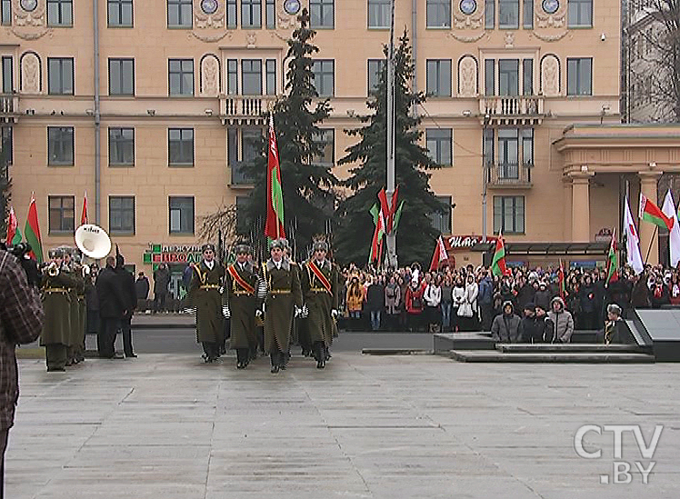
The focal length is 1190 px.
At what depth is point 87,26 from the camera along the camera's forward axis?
53.0 meters

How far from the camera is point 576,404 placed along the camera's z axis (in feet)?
42.2

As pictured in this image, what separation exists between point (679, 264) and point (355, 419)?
19835 millimetres

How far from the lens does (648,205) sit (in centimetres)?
3097

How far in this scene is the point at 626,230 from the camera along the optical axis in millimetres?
31625

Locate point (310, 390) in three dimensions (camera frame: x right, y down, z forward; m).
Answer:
(-0.36, 1.70, 14.34)

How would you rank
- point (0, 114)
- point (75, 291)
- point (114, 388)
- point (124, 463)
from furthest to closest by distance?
1. point (0, 114)
2. point (75, 291)
3. point (114, 388)
4. point (124, 463)

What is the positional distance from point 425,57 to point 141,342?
30.3 metres

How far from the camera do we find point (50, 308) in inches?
679

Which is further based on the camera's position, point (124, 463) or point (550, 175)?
point (550, 175)

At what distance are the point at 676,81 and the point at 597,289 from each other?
28725 mm

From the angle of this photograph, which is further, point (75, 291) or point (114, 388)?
point (75, 291)

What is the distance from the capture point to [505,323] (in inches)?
837

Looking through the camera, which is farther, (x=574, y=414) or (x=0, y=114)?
(x=0, y=114)

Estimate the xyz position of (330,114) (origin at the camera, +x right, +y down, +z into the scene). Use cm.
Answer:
(-43, -607, 5341)

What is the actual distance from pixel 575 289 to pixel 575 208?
23730 millimetres

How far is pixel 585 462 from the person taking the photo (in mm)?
9117

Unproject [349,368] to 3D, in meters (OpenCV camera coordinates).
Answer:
(0.14, 1.76, 17.64)

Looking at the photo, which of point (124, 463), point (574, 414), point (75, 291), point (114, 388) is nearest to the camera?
point (124, 463)

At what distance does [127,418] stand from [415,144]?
28993 millimetres

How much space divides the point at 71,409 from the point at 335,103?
42480 mm

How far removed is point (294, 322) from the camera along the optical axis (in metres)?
18.5

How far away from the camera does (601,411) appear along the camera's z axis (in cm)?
1220
